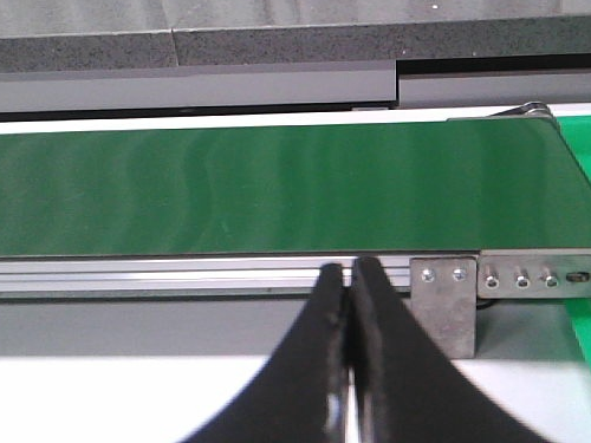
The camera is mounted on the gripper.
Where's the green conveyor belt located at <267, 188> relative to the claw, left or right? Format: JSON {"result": "left"}
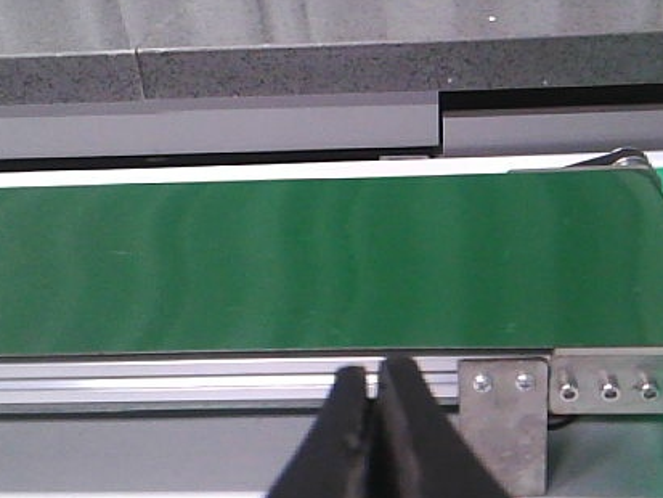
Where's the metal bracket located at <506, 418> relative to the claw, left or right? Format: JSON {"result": "right"}
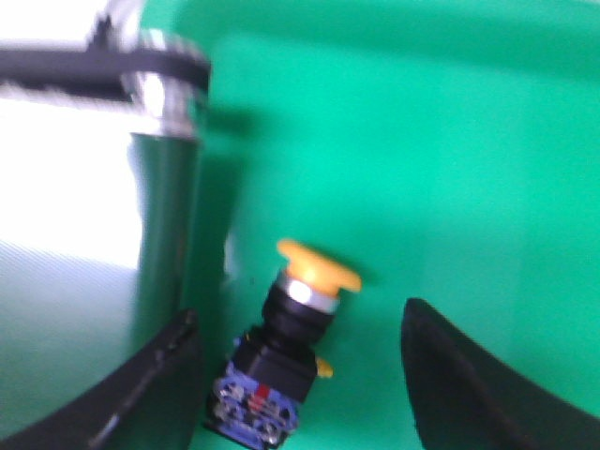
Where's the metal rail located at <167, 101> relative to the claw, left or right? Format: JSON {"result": "left"}
